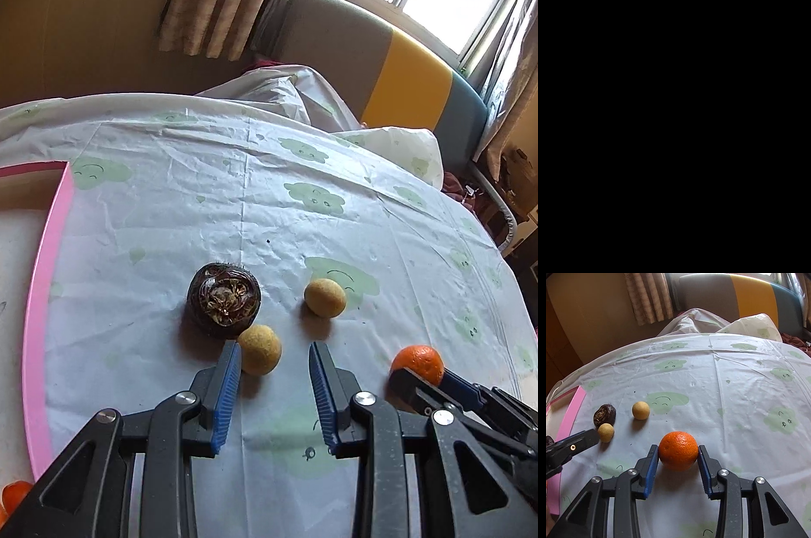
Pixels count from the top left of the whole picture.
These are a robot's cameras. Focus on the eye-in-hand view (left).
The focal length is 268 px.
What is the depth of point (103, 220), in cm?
16.2
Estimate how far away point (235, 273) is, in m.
0.151
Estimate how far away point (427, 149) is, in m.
0.522
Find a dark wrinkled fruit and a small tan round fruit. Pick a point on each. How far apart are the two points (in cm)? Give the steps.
Dark wrinkled fruit: at (224, 299), depth ≈ 14.0 cm
Small tan round fruit: at (260, 349), depth ≈ 13.2 cm
Difference across the image ≈ 3.1 cm
Depth difference = 14.0 − 13.2 = 0.8 cm
Distance = √(difference across the image² + depth difference²) = √(3.1² + 0.8²) = 3.2 cm
